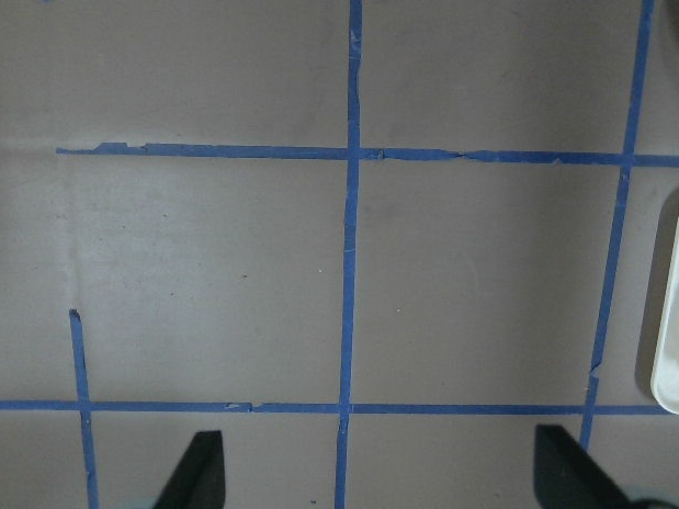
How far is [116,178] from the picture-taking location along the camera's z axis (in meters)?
0.435

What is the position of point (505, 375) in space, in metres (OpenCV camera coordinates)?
(0.158, 0.116, 0.487)

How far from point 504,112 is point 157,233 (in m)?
0.315

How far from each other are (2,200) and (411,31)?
37.3cm

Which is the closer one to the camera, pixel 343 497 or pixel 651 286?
pixel 651 286

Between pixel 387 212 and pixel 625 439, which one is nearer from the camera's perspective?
pixel 387 212

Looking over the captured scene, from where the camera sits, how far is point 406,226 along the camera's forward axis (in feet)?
1.482

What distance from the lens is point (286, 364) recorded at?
1.572 ft

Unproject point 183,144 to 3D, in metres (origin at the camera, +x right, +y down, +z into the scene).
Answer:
(-0.131, -0.093, 0.430)

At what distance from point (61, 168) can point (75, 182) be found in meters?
0.015

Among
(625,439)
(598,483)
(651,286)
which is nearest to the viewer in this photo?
(598,483)

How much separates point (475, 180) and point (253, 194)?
0.632ft

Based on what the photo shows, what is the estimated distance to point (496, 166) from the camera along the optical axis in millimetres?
442

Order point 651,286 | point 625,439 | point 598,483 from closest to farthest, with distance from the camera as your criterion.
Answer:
point 598,483
point 651,286
point 625,439

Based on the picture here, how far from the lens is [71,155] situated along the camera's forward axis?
0.429m

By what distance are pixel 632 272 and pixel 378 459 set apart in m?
0.297

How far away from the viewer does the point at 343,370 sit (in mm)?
482

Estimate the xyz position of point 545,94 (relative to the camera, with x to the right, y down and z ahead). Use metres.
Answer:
(0.173, -0.134, 0.429)

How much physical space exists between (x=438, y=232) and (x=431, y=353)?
4.59 inches

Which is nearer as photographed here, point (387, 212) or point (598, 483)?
point (598, 483)

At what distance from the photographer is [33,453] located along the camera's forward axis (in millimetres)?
494

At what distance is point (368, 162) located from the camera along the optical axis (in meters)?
0.438

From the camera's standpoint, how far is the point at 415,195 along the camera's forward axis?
44.6cm
